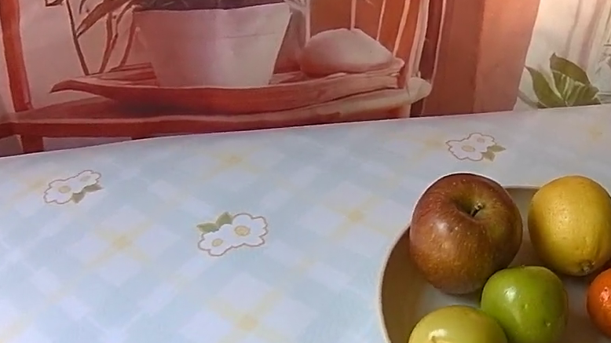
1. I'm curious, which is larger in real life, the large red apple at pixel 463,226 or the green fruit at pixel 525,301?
large red apple
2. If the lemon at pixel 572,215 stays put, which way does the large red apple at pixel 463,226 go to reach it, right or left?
right
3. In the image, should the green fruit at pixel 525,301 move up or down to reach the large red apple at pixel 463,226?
up
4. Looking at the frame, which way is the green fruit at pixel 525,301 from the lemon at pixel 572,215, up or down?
down
